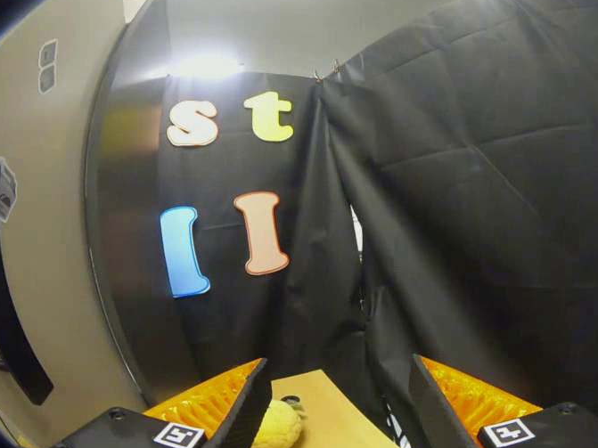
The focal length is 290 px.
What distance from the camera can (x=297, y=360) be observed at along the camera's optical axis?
0.969 meters

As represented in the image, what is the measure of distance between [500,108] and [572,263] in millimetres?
405

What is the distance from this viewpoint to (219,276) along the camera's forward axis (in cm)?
87.4

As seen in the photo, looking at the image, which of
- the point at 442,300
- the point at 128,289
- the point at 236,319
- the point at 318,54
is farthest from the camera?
the point at 318,54

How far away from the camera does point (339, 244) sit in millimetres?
1030

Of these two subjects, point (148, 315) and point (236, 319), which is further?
point (236, 319)

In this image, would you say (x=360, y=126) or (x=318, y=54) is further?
(x=318, y=54)

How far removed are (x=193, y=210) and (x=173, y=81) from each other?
2.089ft

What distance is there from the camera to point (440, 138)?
63.1 centimetres

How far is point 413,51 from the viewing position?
679 millimetres

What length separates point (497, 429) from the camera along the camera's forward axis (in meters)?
0.048

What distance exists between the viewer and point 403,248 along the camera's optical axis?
2.629 ft

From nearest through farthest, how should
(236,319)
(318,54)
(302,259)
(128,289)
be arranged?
(128,289) → (236,319) → (302,259) → (318,54)

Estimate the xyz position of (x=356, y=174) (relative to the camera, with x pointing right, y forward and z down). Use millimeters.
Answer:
(203, 986, -204)

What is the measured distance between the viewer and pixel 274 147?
106.8 cm

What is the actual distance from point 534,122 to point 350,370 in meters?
1.065

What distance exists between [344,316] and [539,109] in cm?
94.5

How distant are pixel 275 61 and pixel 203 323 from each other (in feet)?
4.466

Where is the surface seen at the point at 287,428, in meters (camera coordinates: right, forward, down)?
(-0.042, 0.442, 0.473)

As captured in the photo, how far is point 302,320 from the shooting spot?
997 mm

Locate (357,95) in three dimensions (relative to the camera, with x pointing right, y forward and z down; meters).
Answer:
(0.204, 0.957, -0.552)

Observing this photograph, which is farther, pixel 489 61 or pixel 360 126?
pixel 360 126

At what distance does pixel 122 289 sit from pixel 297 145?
0.954 meters
